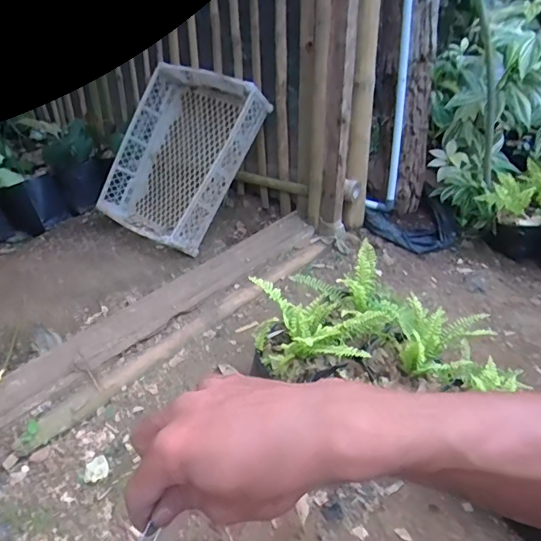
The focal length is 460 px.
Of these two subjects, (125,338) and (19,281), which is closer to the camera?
(125,338)

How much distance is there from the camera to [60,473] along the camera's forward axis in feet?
2.678

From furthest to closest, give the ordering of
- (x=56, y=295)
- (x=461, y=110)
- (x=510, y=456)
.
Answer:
(x=461, y=110) > (x=56, y=295) > (x=510, y=456)

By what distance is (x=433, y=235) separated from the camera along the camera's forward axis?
147.8 centimetres

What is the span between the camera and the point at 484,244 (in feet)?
4.774

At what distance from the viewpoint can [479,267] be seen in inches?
53.88

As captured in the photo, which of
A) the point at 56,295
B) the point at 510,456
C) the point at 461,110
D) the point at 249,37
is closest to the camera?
the point at 510,456

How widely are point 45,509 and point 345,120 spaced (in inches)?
44.05

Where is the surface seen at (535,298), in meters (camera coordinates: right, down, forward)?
(0.707, 0.075, 1.237)

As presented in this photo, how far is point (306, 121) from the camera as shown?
134.8cm

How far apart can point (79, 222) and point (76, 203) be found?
4.00 inches

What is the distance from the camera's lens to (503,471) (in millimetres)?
264

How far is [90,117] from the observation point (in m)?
1.977

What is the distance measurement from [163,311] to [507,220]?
1.044 metres

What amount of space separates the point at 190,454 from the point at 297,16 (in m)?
1.304

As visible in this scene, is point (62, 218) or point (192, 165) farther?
point (62, 218)

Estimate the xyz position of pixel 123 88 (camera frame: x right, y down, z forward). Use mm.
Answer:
(-579, -715, 1827)

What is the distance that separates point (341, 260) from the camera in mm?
1375

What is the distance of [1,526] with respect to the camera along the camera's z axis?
2.416 ft

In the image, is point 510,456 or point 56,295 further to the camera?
point 56,295

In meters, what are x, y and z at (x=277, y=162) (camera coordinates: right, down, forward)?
(0.021, -0.350, 1.508)

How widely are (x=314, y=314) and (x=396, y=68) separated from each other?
93.9 centimetres

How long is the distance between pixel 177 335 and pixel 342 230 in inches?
25.14
